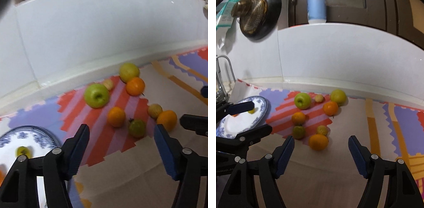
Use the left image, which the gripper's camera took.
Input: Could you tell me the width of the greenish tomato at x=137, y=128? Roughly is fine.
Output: roughly 3 cm
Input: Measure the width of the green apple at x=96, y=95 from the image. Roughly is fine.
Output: roughly 5 cm
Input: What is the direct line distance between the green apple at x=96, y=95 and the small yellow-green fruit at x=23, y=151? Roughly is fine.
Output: roughly 17 cm
